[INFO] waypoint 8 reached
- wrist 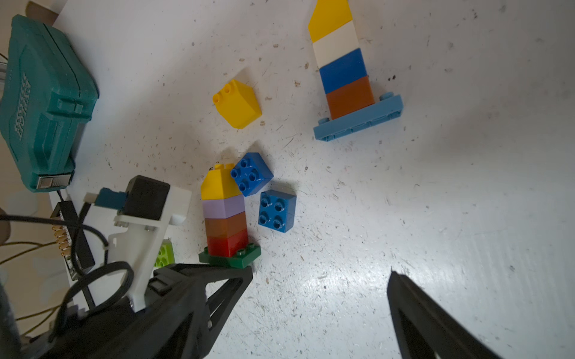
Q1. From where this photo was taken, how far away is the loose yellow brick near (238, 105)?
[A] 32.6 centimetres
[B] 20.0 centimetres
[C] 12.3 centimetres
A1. [B]

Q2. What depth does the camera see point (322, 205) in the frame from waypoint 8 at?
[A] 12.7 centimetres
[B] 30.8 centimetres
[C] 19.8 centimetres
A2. [C]

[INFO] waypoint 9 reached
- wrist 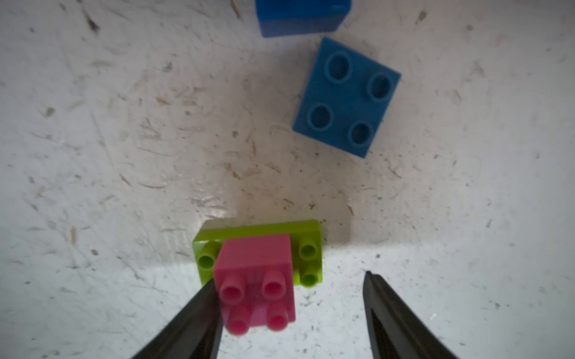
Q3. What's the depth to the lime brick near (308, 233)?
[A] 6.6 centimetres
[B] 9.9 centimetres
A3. [B]

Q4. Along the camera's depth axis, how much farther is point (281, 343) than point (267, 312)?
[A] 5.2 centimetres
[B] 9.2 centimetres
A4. [A]

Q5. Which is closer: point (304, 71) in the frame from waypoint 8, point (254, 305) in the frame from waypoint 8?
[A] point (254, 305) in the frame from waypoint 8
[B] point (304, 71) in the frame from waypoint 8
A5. [B]

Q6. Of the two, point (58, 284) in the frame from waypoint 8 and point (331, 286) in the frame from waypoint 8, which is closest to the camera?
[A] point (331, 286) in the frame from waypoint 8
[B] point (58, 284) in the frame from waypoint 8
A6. [A]

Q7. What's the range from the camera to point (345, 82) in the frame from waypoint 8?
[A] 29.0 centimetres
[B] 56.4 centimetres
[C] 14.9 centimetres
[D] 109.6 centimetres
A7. [C]

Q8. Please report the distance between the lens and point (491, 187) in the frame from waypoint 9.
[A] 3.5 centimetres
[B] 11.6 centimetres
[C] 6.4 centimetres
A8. [B]

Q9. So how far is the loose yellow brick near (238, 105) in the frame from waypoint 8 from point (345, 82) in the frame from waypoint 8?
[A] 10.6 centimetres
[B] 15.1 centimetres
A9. [A]

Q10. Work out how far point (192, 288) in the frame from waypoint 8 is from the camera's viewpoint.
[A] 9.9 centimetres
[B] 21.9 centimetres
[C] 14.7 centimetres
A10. [A]

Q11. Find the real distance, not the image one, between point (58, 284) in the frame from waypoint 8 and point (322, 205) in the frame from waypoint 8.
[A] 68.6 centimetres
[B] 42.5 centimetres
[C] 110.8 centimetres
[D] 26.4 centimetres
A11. [A]

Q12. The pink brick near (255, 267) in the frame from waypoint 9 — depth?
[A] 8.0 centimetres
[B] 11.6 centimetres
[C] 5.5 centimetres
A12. [A]

